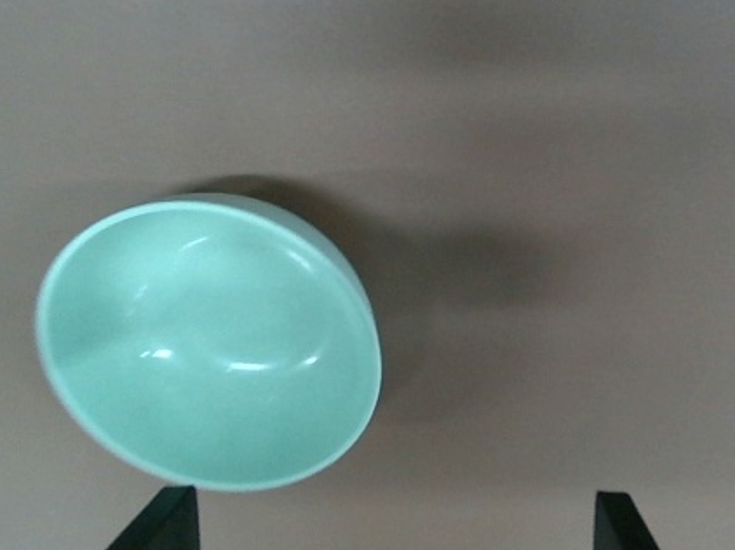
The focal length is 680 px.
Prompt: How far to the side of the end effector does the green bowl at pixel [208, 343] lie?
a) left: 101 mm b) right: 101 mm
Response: a)

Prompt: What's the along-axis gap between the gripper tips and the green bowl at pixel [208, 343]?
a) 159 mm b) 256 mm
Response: a)

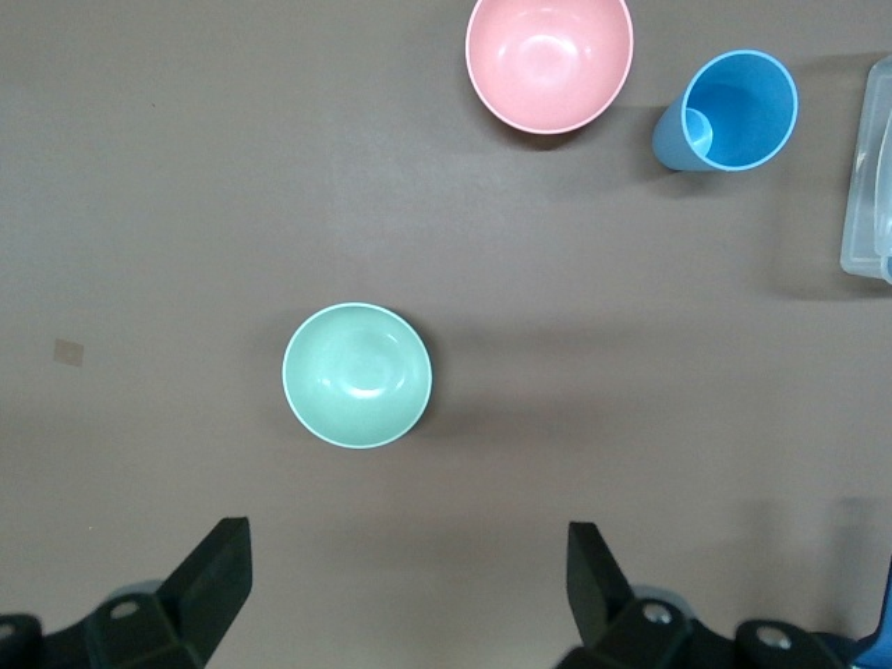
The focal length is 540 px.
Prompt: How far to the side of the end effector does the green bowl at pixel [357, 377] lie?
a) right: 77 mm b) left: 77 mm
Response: b)

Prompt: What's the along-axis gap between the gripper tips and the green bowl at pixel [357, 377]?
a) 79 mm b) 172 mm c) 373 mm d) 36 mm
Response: c)

